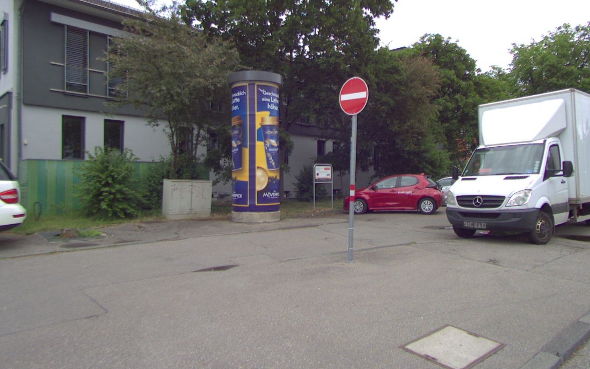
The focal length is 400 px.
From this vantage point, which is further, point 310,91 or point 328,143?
point 328,143

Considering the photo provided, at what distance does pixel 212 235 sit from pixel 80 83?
9703mm

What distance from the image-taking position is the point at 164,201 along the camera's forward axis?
1246 cm

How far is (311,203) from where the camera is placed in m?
18.3

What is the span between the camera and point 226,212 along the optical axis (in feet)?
46.9

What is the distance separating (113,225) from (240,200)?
3.38 metres

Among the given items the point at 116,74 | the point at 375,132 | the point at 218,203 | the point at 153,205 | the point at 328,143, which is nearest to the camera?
the point at 116,74

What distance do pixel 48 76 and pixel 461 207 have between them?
47.9 feet

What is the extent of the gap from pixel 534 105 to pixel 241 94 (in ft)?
24.9

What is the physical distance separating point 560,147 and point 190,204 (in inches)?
403

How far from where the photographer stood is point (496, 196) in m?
8.22

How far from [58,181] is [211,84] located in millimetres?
5871

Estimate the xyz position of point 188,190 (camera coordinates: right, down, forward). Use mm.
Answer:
(-3324, 182, 12542)

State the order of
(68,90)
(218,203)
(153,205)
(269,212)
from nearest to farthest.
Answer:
(269,212) < (153,205) < (68,90) < (218,203)

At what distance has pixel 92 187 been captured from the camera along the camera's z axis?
11.4m

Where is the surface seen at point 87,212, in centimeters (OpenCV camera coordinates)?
(-609, 77, 1185)

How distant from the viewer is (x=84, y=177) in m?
11.7

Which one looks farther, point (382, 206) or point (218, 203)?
point (218, 203)

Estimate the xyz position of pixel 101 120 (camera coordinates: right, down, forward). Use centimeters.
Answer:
(-772, -245, 1601)

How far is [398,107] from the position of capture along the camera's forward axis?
19.4 metres

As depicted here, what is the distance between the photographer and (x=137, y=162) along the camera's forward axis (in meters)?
14.3

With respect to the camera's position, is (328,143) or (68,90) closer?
(68,90)

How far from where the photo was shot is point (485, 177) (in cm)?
890
